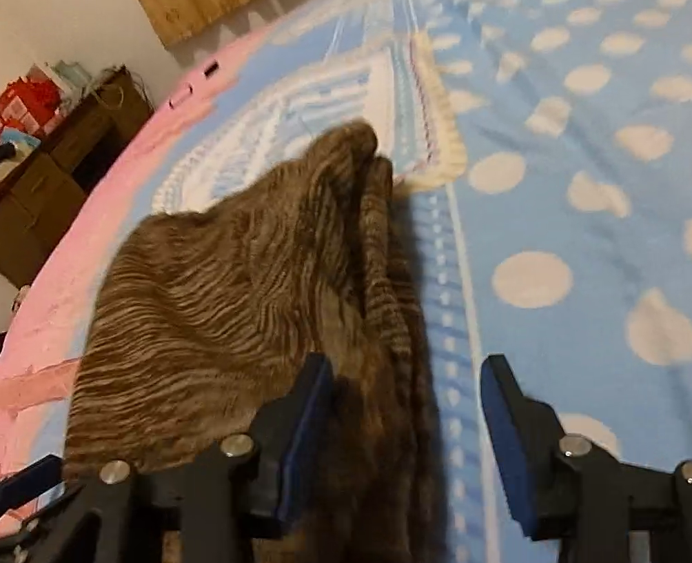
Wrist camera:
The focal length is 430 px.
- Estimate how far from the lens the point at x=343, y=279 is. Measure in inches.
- Maybe 6.6 inches.
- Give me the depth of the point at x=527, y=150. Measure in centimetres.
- It's about 20.2 centimetres away.
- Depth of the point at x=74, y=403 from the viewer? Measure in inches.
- Approximately 7.4 inches.
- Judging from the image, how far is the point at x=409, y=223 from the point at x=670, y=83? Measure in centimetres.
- Estimated: 18.2 centimetres.
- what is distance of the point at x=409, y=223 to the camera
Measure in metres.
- It's 0.215 metres away.
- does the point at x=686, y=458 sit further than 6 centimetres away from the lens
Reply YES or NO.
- YES.
